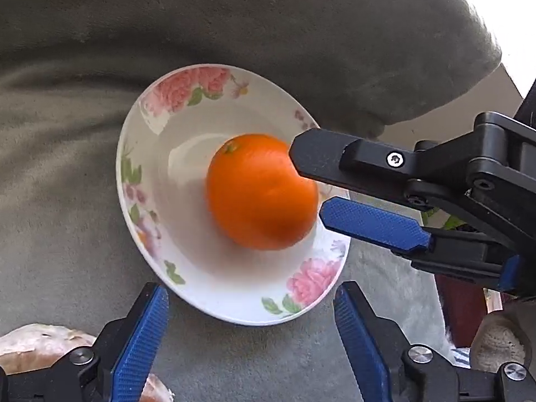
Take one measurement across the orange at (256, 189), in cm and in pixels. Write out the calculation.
True size ~ 7.0 cm
Edges: (223, 145), (295, 242)
Size in the image = sqrt((295 - 223)**2 + (242 - 145)**2) = 121 px
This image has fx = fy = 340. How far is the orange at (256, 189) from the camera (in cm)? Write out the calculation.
Distance = focal length * true size / size in the image = 340 * 7.0 / 121 = 19.7 cm
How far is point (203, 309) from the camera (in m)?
0.167
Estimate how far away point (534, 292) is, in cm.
9.3
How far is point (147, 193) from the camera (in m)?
0.184
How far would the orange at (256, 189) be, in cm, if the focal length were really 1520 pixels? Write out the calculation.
Distance = focal length * true size / size in the image = 1520 * 7.0 / 121 = 87.9 cm
